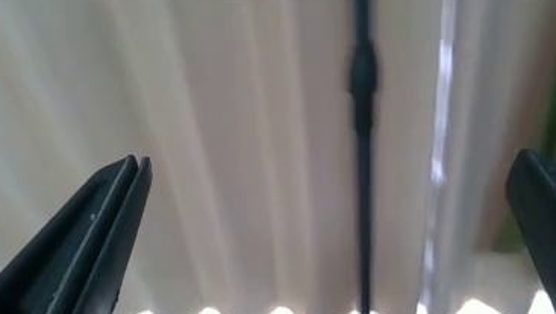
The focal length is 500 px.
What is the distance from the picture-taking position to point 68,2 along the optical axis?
0.717m

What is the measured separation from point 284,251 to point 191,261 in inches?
8.62

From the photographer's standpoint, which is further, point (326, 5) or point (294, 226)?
point (294, 226)

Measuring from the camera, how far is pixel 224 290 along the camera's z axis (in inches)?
44.33

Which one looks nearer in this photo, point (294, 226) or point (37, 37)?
point (37, 37)

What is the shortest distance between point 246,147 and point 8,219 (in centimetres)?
52.1

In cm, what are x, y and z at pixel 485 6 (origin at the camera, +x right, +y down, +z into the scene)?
(28.9, -20.8, 69.1)

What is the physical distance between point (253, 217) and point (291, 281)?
203 millimetres

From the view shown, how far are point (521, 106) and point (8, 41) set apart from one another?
2.625 ft

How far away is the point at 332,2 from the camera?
70.8 cm

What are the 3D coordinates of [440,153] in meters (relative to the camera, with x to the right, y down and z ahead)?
(0.278, -0.005, 0.840)

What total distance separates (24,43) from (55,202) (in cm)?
33.4

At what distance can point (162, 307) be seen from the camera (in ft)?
3.789

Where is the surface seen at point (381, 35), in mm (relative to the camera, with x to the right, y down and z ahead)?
(153, -179, 739)

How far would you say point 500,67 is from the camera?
75.2cm

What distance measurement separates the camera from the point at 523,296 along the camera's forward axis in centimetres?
105.3

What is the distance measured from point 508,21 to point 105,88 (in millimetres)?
623

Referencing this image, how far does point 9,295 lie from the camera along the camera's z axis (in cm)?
12.2

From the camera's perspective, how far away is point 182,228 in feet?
3.372

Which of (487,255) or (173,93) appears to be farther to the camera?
(487,255)

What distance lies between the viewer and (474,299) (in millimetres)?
1086
